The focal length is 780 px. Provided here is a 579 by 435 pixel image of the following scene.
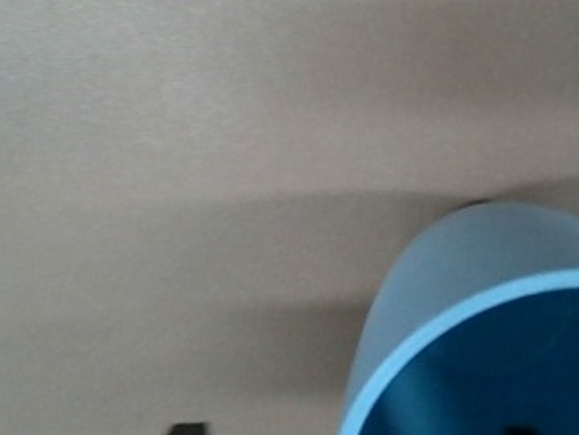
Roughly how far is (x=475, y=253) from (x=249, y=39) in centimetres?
9.1

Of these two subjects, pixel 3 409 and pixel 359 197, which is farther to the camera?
pixel 3 409

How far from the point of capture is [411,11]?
0.646 ft

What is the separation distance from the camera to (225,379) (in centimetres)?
22.8

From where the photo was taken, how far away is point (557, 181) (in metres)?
0.203

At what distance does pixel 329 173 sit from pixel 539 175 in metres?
0.057

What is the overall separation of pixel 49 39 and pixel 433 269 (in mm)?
121

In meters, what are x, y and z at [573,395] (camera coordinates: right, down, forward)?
(0.073, 0.046, 0.191)

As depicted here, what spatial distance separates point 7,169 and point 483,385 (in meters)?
0.141

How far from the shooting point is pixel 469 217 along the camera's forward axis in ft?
0.625

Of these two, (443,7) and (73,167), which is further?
(73,167)

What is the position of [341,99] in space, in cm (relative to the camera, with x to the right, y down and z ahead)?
(1.4, -3.1, 20.5)

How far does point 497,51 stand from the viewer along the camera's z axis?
19.6 cm

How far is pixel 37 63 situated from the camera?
8.34 inches

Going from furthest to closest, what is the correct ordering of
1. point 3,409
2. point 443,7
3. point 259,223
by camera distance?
point 3,409
point 259,223
point 443,7

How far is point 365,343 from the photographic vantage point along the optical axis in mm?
151

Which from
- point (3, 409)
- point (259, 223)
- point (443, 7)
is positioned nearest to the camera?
point (443, 7)

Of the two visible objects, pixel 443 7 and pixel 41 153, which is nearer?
pixel 443 7

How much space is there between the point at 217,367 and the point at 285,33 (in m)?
0.096

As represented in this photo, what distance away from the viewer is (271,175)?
21.2 centimetres

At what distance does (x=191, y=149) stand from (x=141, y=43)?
0.099 feet

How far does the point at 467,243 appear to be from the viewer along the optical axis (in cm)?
15.8

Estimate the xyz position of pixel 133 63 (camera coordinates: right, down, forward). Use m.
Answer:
(-0.040, -0.040, 0.209)
